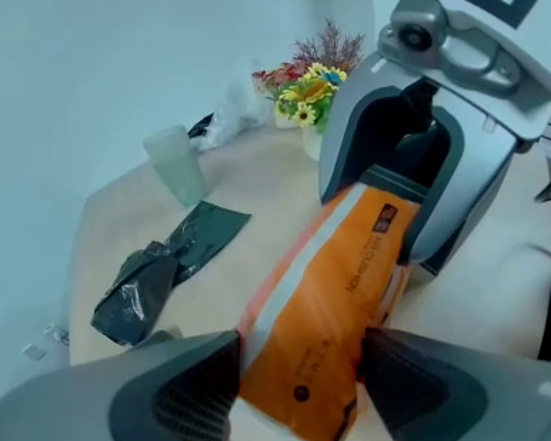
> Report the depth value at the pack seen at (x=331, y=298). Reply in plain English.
About 97 mm from the camera.
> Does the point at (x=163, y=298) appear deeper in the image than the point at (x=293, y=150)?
no
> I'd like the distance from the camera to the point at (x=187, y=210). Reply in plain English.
Close to 397 mm.
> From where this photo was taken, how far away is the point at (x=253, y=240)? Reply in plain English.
Maybe 300 mm.
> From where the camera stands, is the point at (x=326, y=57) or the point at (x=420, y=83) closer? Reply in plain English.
The point at (x=420, y=83) is nearer the lens.
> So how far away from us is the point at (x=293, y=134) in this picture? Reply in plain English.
Depth: 580 mm.
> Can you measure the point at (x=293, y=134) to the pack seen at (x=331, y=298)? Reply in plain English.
Around 558 mm.
